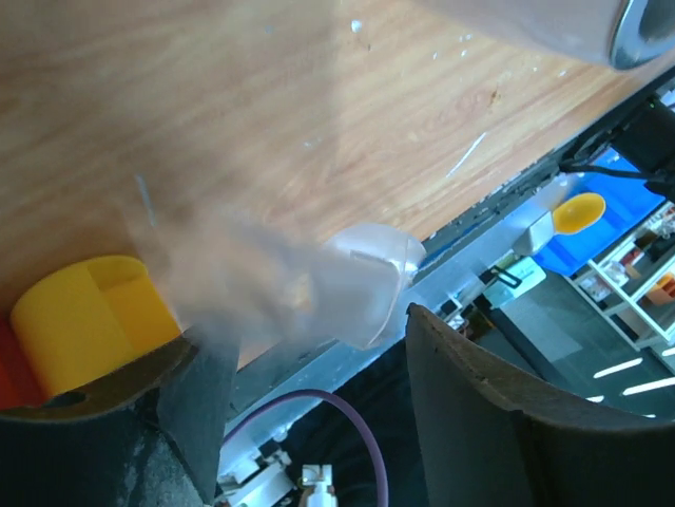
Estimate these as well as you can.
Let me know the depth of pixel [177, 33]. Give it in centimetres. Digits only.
8.6

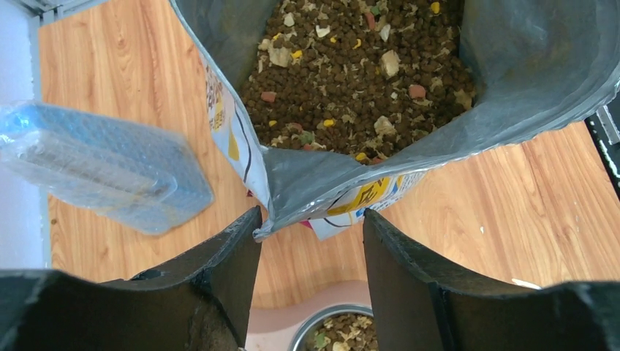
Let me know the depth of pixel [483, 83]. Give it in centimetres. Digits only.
22.9

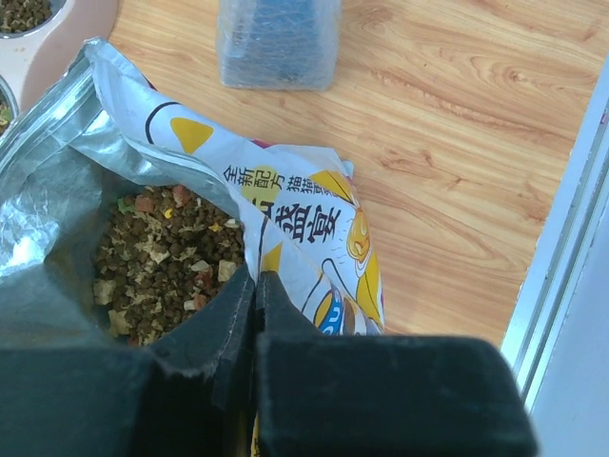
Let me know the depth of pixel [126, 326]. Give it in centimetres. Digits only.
29.6

